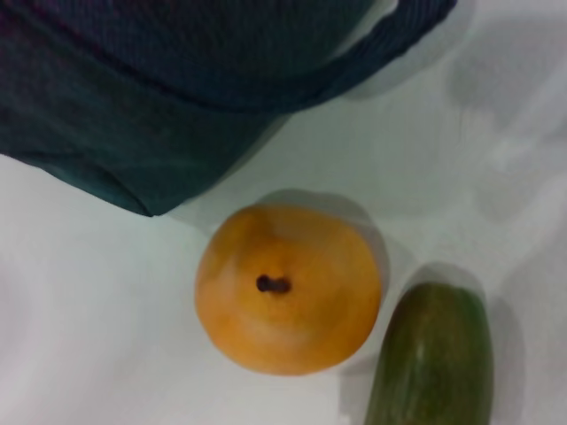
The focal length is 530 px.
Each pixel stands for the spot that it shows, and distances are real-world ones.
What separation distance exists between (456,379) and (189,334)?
0.135m

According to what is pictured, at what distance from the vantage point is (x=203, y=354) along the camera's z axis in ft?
0.897

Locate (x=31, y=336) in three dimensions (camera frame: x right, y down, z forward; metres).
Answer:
(-0.140, 0.066, 0.293)

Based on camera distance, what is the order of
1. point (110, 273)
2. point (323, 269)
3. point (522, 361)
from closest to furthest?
point (323, 269)
point (522, 361)
point (110, 273)

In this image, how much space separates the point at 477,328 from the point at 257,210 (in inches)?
4.00

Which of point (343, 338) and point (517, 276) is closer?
point (343, 338)

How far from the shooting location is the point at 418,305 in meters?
0.219

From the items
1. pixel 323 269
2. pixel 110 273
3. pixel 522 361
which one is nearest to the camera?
pixel 323 269

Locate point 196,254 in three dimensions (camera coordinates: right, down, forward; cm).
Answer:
(-4.9, 2.1, 28.1)

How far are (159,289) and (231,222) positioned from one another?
0.077 meters

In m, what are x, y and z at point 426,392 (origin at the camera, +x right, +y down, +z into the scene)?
(0.052, 0.067, 0.204)

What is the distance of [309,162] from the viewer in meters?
0.275

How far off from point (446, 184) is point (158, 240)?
0.495 feet

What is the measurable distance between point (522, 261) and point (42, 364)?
250mm

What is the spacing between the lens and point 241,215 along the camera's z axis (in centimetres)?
22.9

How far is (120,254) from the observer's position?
11.38 inches

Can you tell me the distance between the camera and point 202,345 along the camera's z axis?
274mm

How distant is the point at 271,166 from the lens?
0.278 meters

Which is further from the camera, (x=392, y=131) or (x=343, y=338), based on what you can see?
(x=392, y=131)

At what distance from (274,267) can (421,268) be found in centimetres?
9.5

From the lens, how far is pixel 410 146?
265 mm

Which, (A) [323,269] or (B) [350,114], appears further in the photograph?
(B) [350,114]

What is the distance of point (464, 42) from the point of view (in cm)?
26.2
